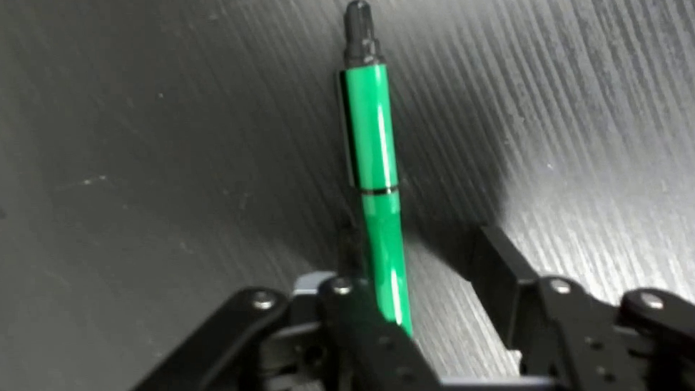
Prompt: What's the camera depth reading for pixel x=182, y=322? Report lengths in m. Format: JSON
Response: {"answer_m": 0.174}

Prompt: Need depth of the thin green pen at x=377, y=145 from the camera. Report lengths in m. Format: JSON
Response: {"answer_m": 0.152}

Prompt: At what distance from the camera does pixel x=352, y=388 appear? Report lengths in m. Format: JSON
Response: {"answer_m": 0.098}

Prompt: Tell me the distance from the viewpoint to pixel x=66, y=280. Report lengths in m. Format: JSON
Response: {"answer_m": 0.169}

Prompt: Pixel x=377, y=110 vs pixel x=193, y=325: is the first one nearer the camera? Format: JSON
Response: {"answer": true}

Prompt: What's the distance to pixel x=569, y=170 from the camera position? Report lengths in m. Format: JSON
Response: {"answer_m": 0.166}

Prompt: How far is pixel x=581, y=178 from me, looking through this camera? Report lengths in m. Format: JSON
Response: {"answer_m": 0.167}

